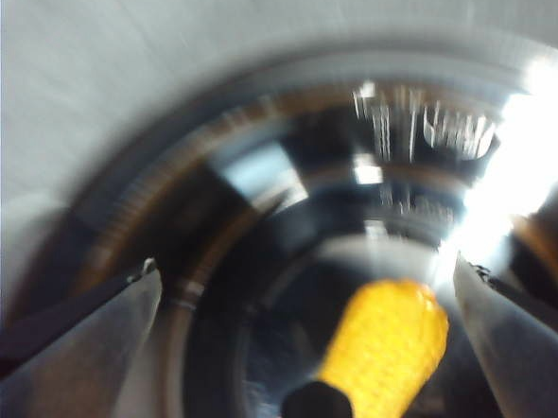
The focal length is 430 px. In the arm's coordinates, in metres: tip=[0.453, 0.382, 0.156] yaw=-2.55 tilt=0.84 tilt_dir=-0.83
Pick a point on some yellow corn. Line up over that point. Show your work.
Yellow corn: at (389, 347)
Going straight down, the gripper lands at: (345, 332)
Offset right in the picture ~ 0.023 m
Offset up in the picture ~ -0.018 m
Picture right, in the arm's axes = (cos(yaw), sin(yaw)) = (cos(-2.55), sin(-2.55)) = (-0.830, -0.558)
Picture up, in the arm's axes = (-sin(yaw), cos(yaw)) = (0.558, -0.830)
Move = offset right * picture right + offset up * picture up = 0.023 * (-0.830, -0.558) + (-0.018) * (0.558, -0.830) = (-0.029, 0.002) m
New position = tip + move = (0.453, 0.382) + (-0.029, 0.002) = (0.424, 0.384) m
Length of the move = sqrt((-0.029)**2 + 0.002**2) = 0.029 m
Lined up to begin with (within 0.02 m)? 0.029 >= 0.02, so no
